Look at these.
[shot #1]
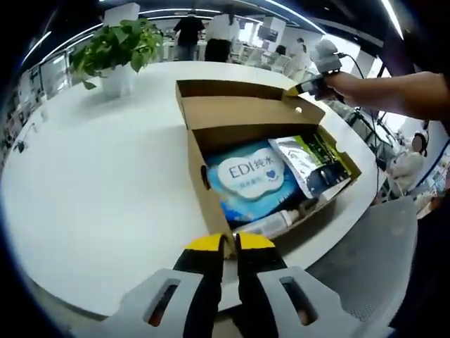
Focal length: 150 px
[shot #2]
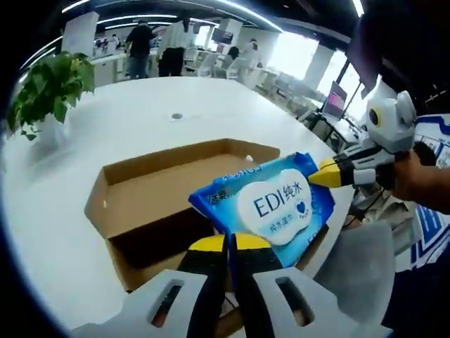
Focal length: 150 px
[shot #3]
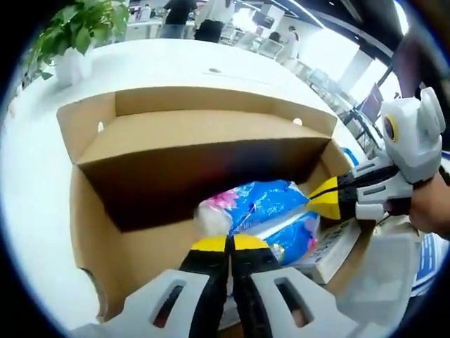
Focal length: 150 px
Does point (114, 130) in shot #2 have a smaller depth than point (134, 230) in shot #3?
No.
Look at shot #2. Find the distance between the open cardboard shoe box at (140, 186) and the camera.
22.1 cm.
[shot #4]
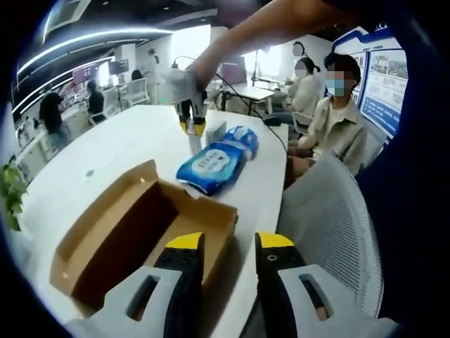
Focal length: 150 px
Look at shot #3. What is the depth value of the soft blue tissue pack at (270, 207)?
13.7 cm.
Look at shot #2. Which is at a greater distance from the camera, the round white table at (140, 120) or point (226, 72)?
Point (226, 72).
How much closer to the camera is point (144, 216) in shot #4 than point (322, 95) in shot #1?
6.7 cm.
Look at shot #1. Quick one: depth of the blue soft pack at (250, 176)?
22.0 cm.
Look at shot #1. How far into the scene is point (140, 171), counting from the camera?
23.1 cm.
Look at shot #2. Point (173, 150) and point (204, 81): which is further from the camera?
Point (204, 81).
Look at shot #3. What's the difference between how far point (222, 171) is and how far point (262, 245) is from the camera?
5.2 cm.
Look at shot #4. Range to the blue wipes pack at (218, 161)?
38.5 cm.
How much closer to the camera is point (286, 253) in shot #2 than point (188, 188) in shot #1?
10.7 cm.
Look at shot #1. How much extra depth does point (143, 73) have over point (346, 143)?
8.1 cm.
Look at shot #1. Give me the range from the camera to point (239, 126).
21.9 cm.
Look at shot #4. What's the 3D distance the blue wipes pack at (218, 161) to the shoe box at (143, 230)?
24.6 cm.
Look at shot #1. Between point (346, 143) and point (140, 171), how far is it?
71.8 cm.
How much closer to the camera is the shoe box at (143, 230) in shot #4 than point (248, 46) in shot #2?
235.3 cm.
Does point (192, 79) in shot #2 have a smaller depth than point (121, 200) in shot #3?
No.
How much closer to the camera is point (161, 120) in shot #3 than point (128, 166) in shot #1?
8.1 cm.
